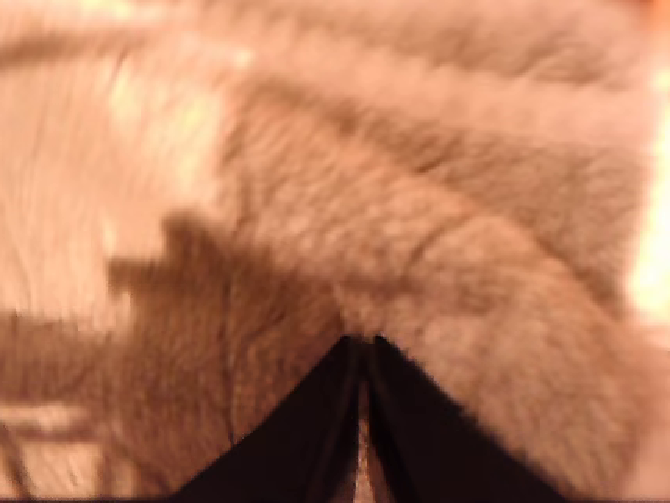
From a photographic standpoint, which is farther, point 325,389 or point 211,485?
point 325,389

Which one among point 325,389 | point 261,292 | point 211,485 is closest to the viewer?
point 211,485

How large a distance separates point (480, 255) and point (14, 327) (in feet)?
0.323

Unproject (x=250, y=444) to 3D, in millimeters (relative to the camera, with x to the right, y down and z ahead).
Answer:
(-11, 25, 93)

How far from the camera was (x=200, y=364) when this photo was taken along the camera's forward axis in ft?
0.484

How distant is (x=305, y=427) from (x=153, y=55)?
0.253 ft

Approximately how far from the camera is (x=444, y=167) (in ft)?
0.420

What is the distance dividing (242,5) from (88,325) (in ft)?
0.239

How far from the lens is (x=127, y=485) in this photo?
0.156m

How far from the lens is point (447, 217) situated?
5.08 inches

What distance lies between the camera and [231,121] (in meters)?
0.132

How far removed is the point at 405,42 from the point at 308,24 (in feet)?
0.060

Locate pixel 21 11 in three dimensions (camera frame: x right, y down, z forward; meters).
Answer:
(-0.061, -0.047, 0.138)

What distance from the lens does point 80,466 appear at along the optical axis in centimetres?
15.8

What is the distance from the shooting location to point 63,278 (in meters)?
0.149

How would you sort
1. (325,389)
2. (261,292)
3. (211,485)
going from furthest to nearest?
(261,292), (325,389), (211,485)

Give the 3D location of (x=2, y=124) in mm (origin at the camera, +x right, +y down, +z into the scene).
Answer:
(-67, -26, 143)

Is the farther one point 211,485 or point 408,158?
point 408,158

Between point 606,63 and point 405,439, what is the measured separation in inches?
2.90

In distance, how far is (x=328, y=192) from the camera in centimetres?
13.2

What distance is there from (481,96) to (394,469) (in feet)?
0.217

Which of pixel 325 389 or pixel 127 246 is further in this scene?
pixel 127 246

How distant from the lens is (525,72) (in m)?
0.124
